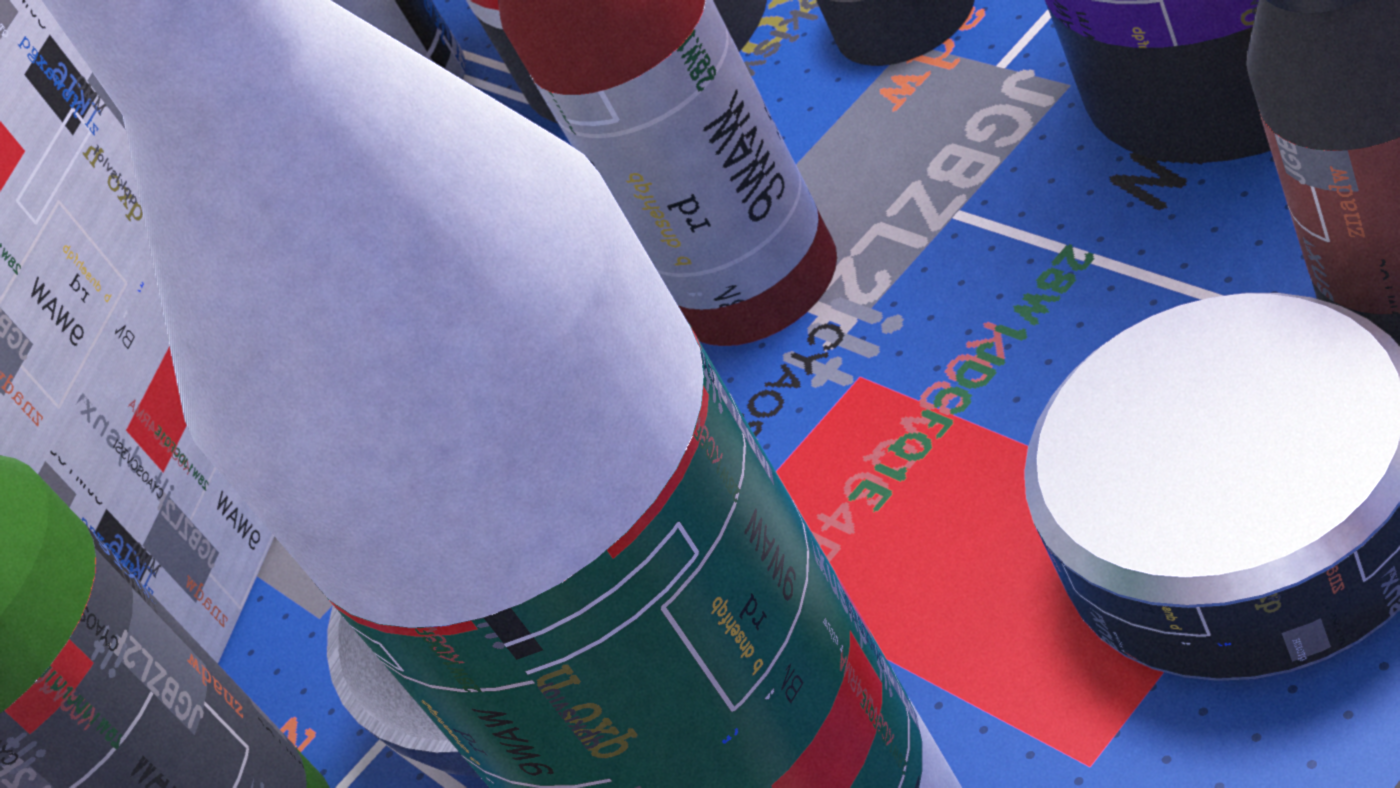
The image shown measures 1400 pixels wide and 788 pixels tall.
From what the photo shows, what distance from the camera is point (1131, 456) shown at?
0.462m

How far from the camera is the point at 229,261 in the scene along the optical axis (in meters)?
0.307

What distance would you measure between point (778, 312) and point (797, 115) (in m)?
0.089

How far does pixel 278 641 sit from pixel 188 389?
267mm

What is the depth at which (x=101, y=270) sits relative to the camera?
1.839ft

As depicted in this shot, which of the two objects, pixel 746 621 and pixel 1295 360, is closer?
pixel 746 621

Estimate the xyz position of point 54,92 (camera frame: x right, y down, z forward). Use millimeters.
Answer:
(-163, -76, 551)

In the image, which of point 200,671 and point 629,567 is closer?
point 629,567

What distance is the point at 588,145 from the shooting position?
1.795 feet

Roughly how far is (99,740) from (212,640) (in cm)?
12.4

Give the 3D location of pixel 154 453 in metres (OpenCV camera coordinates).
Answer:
(-0.143, 0.016, 0.573)

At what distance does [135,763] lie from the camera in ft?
1.546

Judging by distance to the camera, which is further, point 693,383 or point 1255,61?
point 1255,61

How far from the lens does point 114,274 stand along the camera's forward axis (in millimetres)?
565

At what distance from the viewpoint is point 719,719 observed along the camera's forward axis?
36.9cm

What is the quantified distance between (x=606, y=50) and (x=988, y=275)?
0.395 feet

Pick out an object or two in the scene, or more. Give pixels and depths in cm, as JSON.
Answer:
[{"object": "can", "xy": [1227, 485], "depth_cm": 44.7}]

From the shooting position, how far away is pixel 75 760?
0.461m
